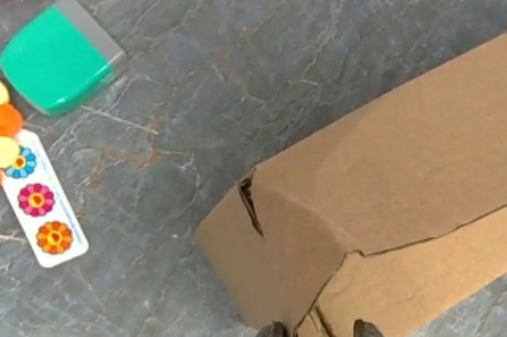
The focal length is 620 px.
The span of the green highlighter at [60, 59] from edge to edge is 5.2 cm.
Measured from the camera, the closer of the box and the green highlighter at [60, 59] is the box.
Measured point to point, the box at [403, 208] and the green highlighter at [60, 59] are 23.9 cm apart.
